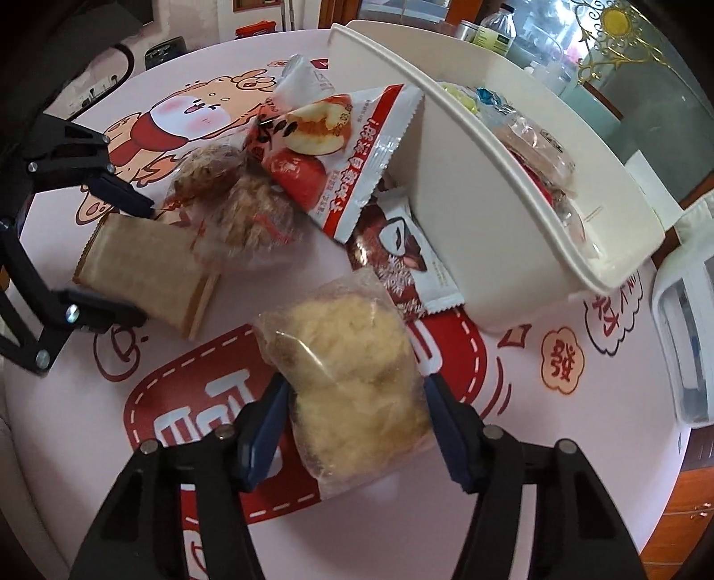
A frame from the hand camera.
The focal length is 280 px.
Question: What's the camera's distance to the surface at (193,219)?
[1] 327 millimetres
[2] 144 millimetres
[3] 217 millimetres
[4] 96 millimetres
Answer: 2

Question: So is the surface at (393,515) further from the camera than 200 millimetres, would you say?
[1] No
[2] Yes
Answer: 1

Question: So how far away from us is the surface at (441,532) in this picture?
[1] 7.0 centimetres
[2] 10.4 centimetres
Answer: 2

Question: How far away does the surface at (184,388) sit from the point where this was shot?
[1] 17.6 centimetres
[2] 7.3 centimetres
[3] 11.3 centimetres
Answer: 3

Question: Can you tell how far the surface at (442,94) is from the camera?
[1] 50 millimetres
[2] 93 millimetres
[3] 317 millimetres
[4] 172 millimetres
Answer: 2

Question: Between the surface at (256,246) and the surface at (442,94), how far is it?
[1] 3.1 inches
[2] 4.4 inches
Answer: 2

